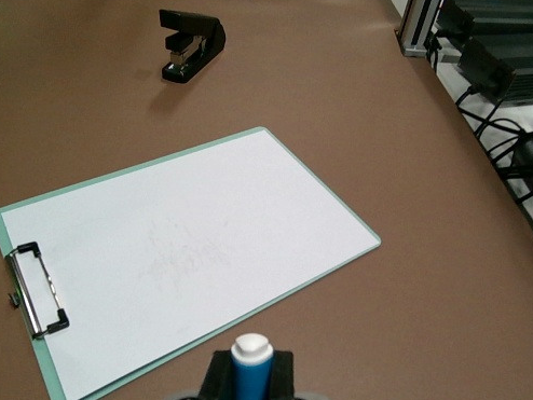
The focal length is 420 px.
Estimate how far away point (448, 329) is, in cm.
35.7
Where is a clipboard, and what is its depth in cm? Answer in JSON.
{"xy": [136, 262], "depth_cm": 36.8}
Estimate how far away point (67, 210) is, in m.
0.401
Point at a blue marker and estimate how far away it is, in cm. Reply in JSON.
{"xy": [251, 349], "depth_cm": 14.3}
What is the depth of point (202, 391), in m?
0.129
